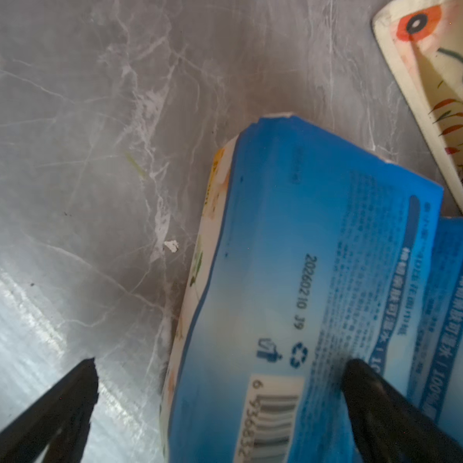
1. If the camera turned toward the light-blue tissue pack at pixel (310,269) and badly overshot, from which edge of the view would the light-blue tissue pack leave, right or left?
left
2. Is it false that the light-blue tissue pack sits right of the photo's centre?
no
